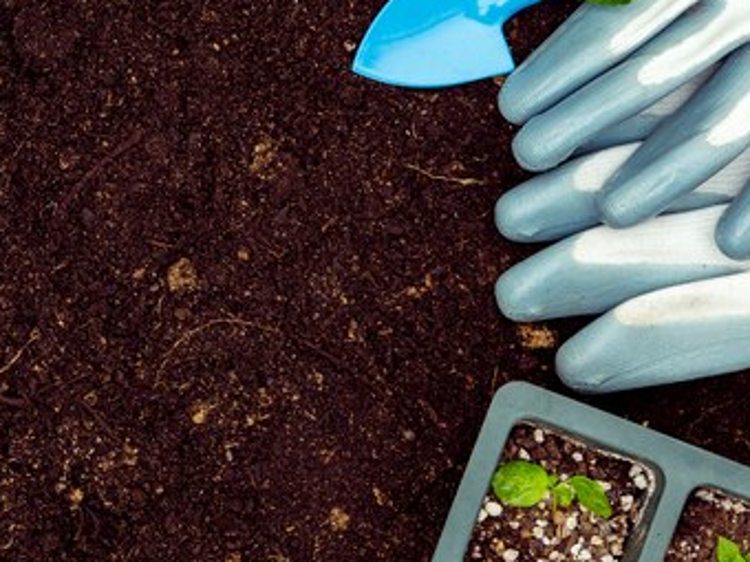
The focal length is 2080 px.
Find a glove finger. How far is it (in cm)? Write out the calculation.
Location: (629, 87)
Edges: (519, 159), (729, 20)
Apparent span = √((729 - 519)² + (159 - 20)²) = 252 px
Physical span ≈ 9.2 cm
Depth = focal length × physical span / apparent span = 2080 × 9.2 / 252 = 75.9 cm
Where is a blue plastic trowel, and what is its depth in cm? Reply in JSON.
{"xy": [446, 27], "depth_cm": 79.6}
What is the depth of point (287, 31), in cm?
80.5
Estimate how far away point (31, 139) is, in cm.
80.4
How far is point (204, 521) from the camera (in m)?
0.804
